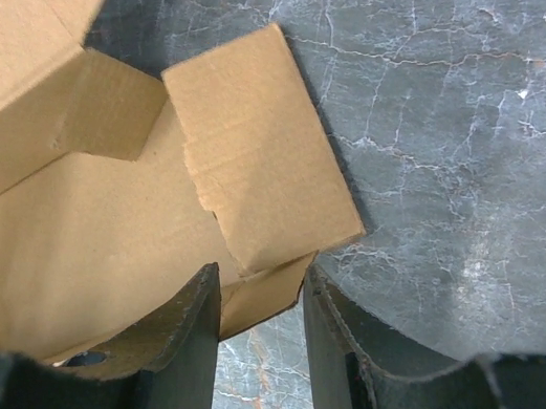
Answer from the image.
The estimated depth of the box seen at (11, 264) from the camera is 23.0 cm.
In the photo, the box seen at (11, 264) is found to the left of the gripper.
